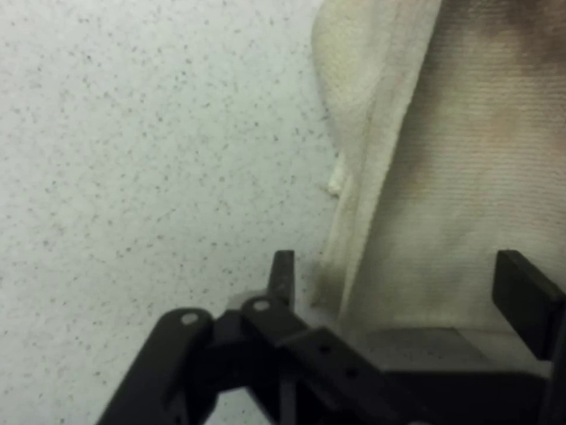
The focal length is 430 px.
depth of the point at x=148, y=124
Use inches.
About 7.1 inches
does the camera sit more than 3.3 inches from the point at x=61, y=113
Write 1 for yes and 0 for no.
1
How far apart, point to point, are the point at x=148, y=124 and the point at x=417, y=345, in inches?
About 5.8 inches
